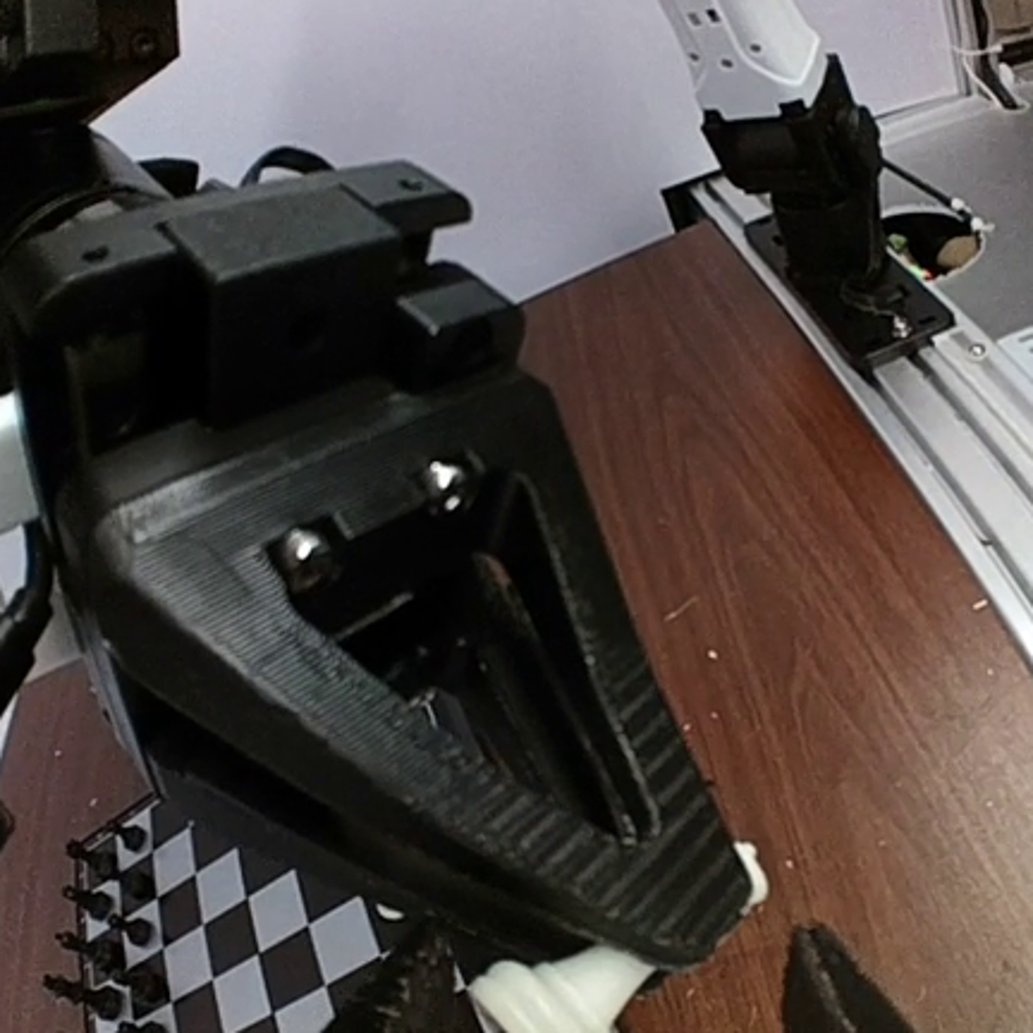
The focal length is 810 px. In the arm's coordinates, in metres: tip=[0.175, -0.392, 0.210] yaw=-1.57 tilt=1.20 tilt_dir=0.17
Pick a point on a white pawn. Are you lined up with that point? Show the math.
White pawn: at (555, 1012)
Going straight down, the gripper lands at: (622, 962)
Offset right in the picture ≈ -0.003 m
Offset up in the picture ≈ -0.008 m
Picture right, in the arm's axes = (cos(yaw), sin(yaw)) = (cos(-1.57), sin(-1.57)) = (0.001, -1.000)
Picture up, in the arm's axes = (-sin(yaw), cos(yaw)) = (1.000, 0.001)
Move = offset right · picture right + offset up · picture up = -0.003 · (0.001, -1.000) + (-0.008) · (1.000, 0.001) = (-0.008, 0.003) m
Goal = tip + move = (0.175, -0.392) + (-0.008, 0.003) = (0.167, -0.389) m
Distance to move = √((-0.008)² + 0.003²) = 0.009 m
Lined up (within 0.02 m)? 0.009 < 0.02, so yes
